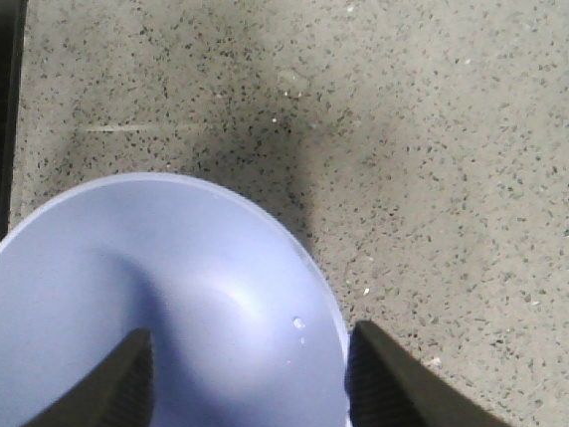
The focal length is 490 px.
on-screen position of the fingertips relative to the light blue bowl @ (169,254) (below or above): below
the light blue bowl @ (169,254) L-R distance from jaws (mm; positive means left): +38
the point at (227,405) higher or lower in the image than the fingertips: lower
